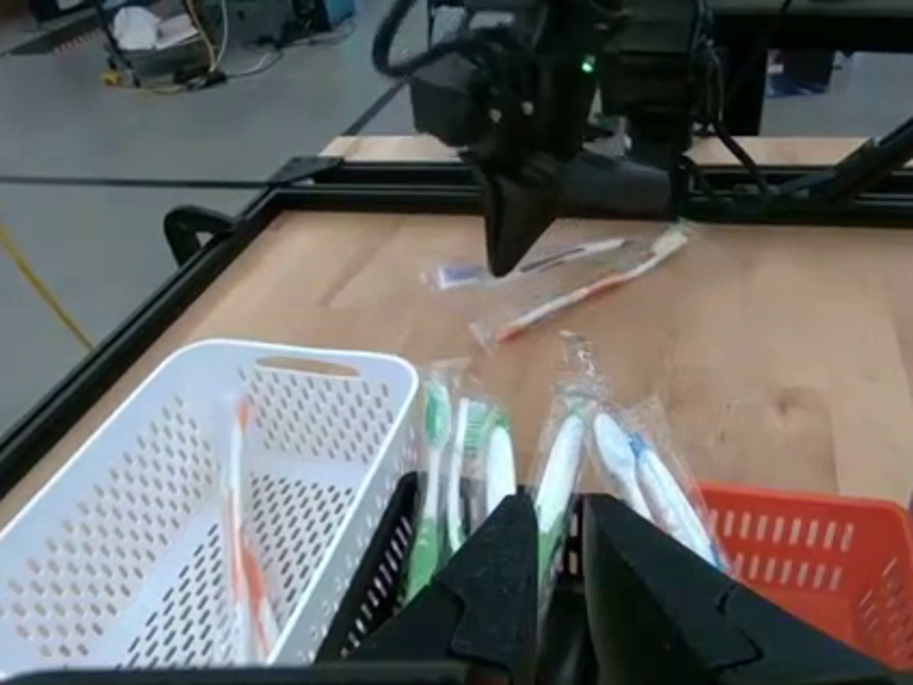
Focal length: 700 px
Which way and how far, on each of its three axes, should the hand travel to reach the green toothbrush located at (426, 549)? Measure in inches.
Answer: 1.5 in to the left, 4.6 in down and 6.8 in forward
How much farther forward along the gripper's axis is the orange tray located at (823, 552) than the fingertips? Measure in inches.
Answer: 6.6 in
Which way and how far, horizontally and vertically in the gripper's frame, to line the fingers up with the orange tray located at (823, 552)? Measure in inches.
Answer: 5.4 in to the right and 4.5 in down
